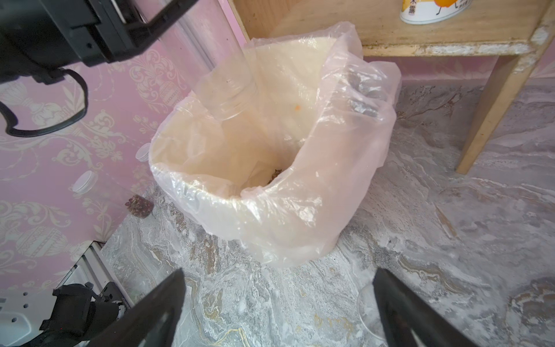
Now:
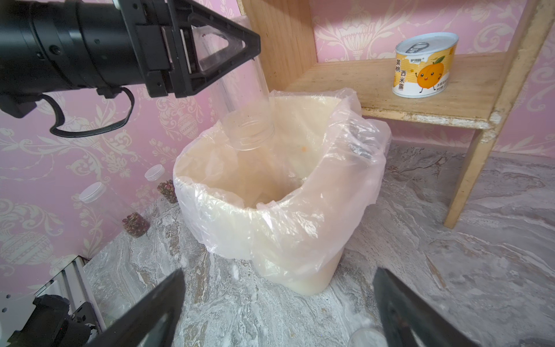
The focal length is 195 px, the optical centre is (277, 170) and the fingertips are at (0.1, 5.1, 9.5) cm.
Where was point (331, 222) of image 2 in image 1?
[331, 204]
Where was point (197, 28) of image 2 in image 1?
out of view
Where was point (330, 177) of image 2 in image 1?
[326, 149]
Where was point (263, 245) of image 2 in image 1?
[255, 235]
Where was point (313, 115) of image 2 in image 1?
[303, 64]
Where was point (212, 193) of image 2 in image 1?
[190, 181]
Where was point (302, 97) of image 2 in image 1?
[287, 42]
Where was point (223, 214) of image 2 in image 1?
[205, 205]
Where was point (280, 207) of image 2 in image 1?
[268, 194]
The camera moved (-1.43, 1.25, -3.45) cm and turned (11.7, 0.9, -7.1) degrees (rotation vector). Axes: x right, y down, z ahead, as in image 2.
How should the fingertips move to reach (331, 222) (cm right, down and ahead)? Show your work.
In image 1: (331, 204)
Lens distortion: small
With the camera's turn undone = (331, 204) rotated by (-11.7, -0.9, 7.1) degrees = (324, 254)
Shift in y = 254 - 222 = 32 px
Pixels from centre = 254 - 170 = 84 px
Depth = (focal length · move down - pixels from centre · move ahead) / shift = (195 · 1.25 - 84 · (-3.45)) / 32 = (243.75 - (-289.8)) / 32 = 533.55 / 32 = 16.7 cm
Right of the camera ≈ 4.6 cm
Down from the camera ≈ 4.2 cm
From the fingertips = (right, down, depth) - fingertips = (4.6, 4.2, 16.7) - (0.1, 5.1, 9.5) = (4.5, -0.9, 7.2) cm
Between the fingers? no
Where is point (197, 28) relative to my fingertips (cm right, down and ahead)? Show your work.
In image 1: out of view, so can't triangulate
Depth by eye ≈ 15.8 cm
Right of the camera ≈ -6.5 cm
Down from the camera ≈ -10.7 cm
From the fingertips = (right, down, depth) - fingertips = (-6.5, -10.7, 15.8) - (0.1, 5.1, 9.5) = (-6.6, -15.8, 6.3) cm
Between the fingers? no
